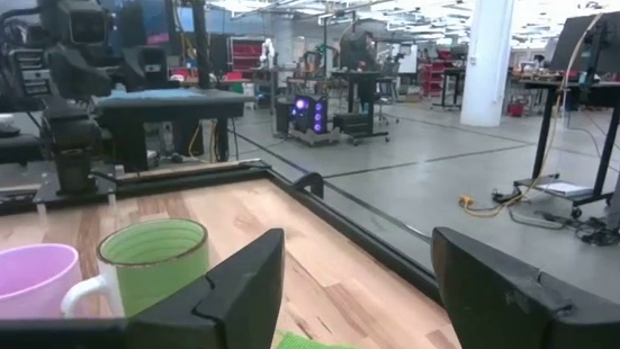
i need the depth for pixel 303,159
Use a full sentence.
Pixel 303,159 sits 4.33 m from the camera.
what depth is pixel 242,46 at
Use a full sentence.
The estimated depth of pixel 242,46 from the camera is 5.34 m.
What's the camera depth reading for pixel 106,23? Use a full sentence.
Pixel 106,23 is at a depth of 0.50 m.
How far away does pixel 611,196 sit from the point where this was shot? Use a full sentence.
In this image, the depth of pixel 611,196 is roughly 2.66 m.
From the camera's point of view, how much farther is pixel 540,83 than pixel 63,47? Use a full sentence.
The distance from the camera to pixel 540,83 exceeds that to pixel 63,47 by 2.31 m.
